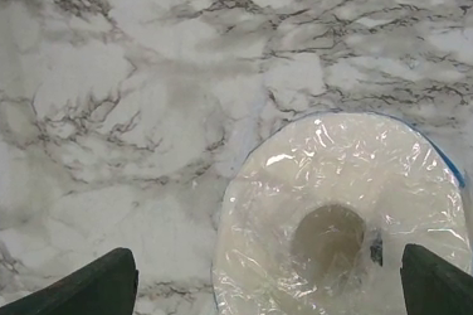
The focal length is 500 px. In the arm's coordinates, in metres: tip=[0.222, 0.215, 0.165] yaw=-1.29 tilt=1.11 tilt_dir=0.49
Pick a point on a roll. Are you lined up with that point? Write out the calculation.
Roll: pixel (326, 204)
Where the gripper would land if it went straight down: (318, 266)
Offset right in the picture ≈ 0.004 m
Offset up in the picture ≈ 0.024 m
Picture right, in the arm's axes = (cos(yaw), sin(yaw)) = (cos(-1.29), sin(-1.29)) = (0.277, -0.961)
Picture up, in the arm's axes = (-sin(yaw), cos(yaw)) = (0.961, 0.277)
Move = offset right · picture right + offset up · picture up = 0.004 · (0.277, -0.961) + 0.024 · (0.961, 0.277) = (0.024, 0.003) m
Target = tip + move = (0.222, 0.215) + (0.024, 0.003) = (0.246, 0.218) m
Length of the move = √(0.024² + 0.003²) = 0.024 m
Lined up (within 0.02 m)? 0.024 ≥ 0.02, so no
